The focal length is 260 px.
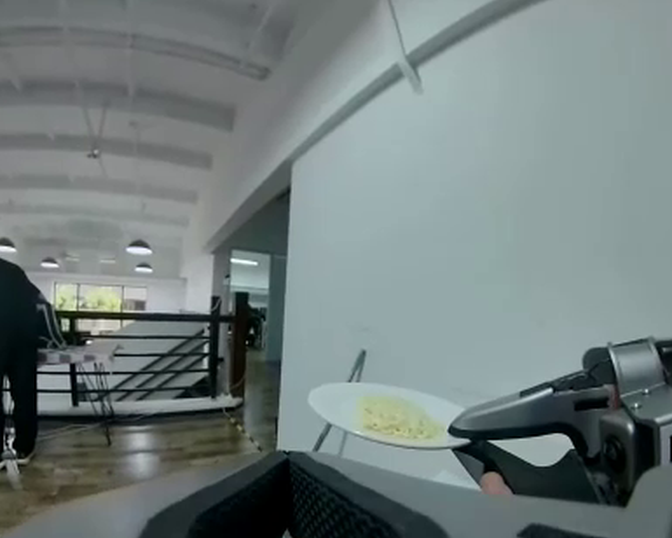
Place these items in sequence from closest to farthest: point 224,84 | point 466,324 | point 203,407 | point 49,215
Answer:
point 466,324, point 203,407, point 224,84, point 49,215

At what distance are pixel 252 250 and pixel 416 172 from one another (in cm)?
362.1

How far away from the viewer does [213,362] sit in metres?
2.67

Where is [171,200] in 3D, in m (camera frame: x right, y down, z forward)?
(-2.939, -1.397, 4.315)

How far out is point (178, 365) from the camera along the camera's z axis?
8.944 ft

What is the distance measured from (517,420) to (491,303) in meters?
0.66

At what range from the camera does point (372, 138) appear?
123.8 centimetres

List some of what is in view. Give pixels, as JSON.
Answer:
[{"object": "plate", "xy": [386, 413]}]

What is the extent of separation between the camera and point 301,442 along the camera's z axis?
1.28 metres

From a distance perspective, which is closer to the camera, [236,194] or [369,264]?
[369,264]

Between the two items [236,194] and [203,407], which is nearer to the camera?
[203,407]

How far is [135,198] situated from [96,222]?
3.139 ft

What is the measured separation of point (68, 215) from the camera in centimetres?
354.0

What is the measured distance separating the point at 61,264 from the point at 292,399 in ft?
17.60

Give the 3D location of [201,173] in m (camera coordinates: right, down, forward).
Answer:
(-2.270, -1.766, 4.250)

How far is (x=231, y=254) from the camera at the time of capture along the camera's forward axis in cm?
430.7

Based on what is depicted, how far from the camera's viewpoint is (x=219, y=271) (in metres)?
4.09

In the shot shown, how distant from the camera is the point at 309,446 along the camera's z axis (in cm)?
120.9
